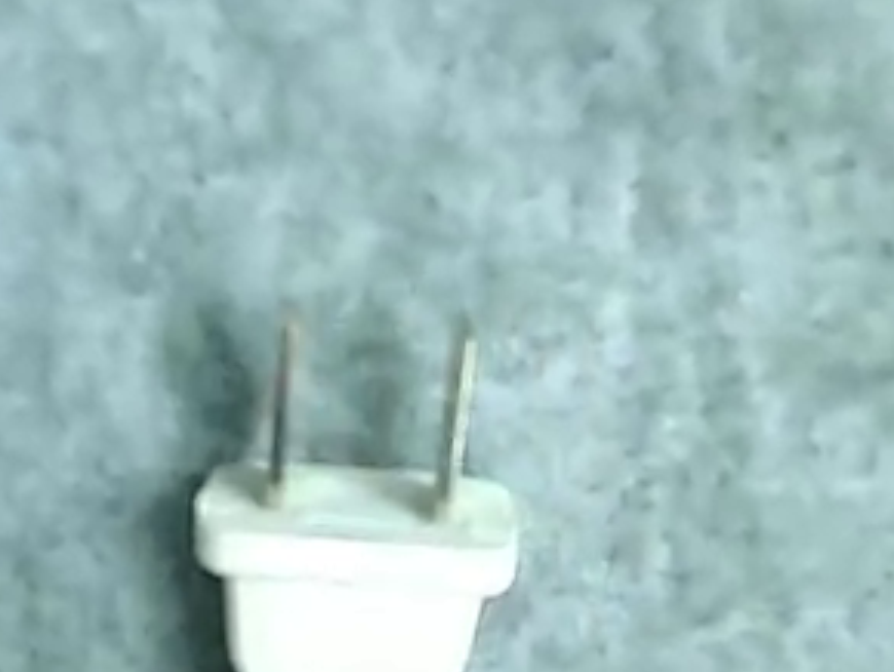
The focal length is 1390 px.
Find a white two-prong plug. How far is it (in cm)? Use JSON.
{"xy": [365, 571], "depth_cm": 10.0}
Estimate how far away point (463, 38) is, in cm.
9.7
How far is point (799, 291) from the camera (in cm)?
10.5
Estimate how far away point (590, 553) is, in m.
0.110
